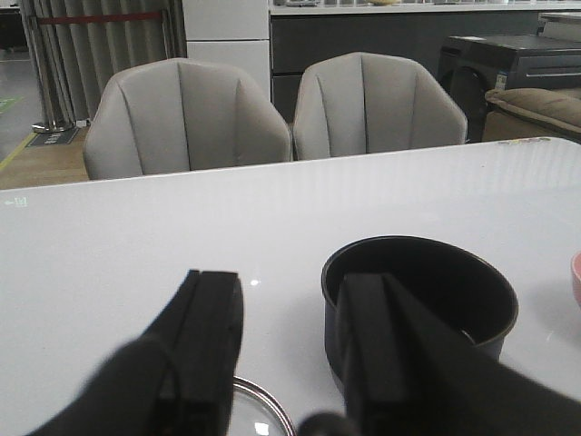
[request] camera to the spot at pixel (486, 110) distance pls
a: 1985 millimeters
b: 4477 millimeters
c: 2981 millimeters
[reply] a
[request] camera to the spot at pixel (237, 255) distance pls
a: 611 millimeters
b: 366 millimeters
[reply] a
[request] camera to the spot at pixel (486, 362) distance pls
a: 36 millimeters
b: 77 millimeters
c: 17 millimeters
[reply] b
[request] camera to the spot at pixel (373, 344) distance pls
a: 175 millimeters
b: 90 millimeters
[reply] b
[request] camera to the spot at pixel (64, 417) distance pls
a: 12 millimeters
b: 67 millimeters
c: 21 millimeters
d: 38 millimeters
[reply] b
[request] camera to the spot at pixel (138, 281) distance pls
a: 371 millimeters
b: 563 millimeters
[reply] b
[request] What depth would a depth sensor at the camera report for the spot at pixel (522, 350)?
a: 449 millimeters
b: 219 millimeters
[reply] a
